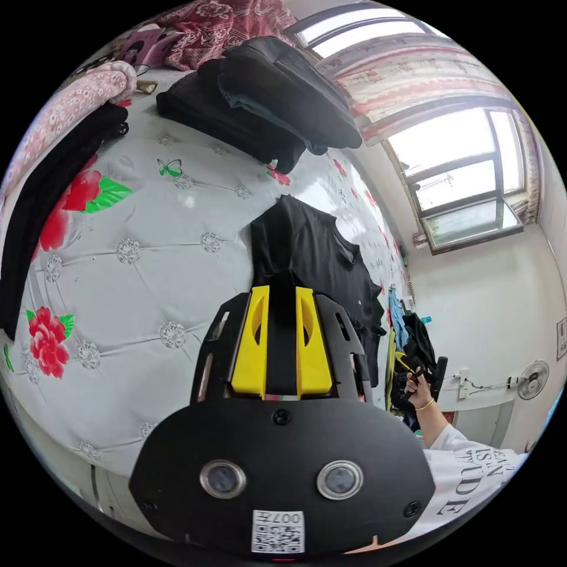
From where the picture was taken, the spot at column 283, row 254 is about 32.3 centimetres away.
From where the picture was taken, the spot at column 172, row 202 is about 20.3 centimetres away.
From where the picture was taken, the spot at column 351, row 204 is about 80.9 centimetres away.
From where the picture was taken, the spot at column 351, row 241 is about 66.1 centimetres away.
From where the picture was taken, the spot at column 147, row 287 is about 16.9 centimetres away.
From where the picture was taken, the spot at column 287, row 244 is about 33.1 centimetres away.
